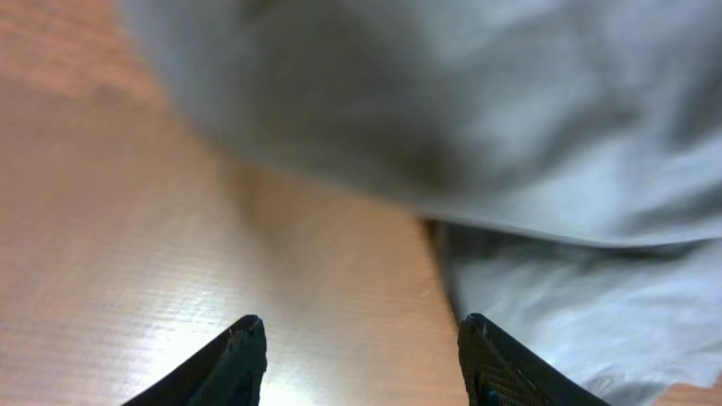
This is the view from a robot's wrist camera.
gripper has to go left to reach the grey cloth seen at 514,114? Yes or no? no
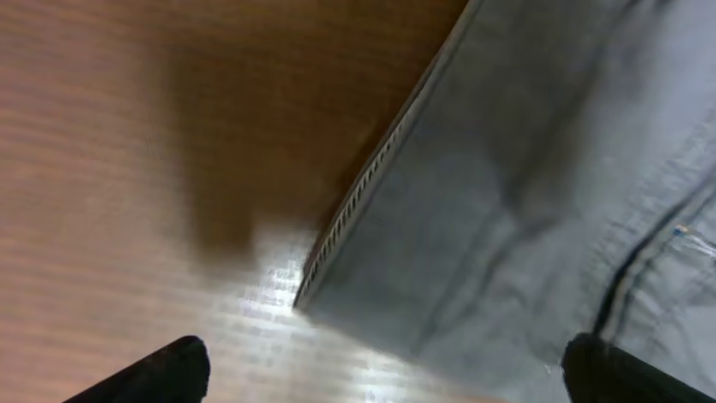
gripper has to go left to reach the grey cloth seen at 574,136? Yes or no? no
